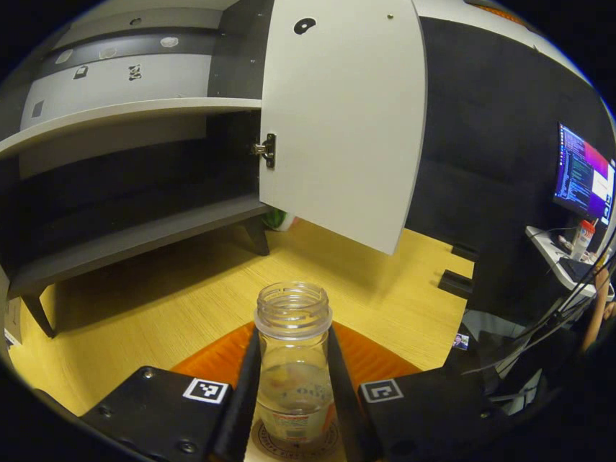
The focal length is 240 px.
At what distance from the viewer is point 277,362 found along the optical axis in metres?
0.108

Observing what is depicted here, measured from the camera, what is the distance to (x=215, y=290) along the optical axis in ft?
1.167

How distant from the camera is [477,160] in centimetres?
76.2

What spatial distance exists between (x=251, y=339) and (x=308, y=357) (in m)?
0.035

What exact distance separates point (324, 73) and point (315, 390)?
339 mm

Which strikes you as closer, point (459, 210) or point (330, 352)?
point (330, 352)

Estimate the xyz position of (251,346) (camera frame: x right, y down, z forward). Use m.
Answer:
(-0.030, 0.073, 0.110)

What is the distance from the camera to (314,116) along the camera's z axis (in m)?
0.256

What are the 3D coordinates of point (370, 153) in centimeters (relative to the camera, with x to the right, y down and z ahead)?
(6.9, -9.4, 23.0)

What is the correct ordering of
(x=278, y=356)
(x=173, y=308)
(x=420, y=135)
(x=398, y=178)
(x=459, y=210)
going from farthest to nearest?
1. (x=459, y=210)
2. (x=173, y=308)
3. (x=398, y=178)
4. (x=420, y=135)
5. (x=278, y=356)

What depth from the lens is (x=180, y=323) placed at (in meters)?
0.277

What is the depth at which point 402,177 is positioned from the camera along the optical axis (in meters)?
0.218

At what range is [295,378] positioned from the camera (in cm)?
10.1

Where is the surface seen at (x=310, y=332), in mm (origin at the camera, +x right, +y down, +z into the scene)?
(2, 64, 116)

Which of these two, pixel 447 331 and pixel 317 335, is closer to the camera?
pixel 317 335

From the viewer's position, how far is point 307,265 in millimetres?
446

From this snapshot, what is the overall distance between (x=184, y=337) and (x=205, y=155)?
0.463m

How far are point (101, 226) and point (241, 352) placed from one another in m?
0.337

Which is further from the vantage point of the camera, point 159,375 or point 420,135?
point 420,135

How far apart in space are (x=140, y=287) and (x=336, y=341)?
378 millimetres

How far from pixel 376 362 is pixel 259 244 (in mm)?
384

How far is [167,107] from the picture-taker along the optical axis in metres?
0.204

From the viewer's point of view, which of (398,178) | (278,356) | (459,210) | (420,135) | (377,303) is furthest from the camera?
(459,210)
